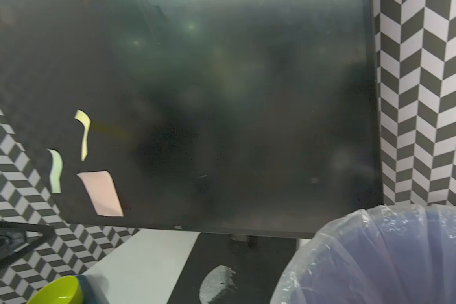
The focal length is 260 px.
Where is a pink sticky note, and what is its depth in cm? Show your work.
Location: (97, 180)
Opposite edges: (92, 172), (114, 216)
Span in pixels = √((114 - 92)² + (216 - 172)²) = 49 px
Actual span ≈ 7.8 cm
Distance = focal length · actual span / span in pixels = 260 · 7.8 / 49 = 41.4 cm
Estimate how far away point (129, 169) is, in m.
0.39
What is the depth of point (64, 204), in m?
0.49
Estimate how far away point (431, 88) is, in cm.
32.6
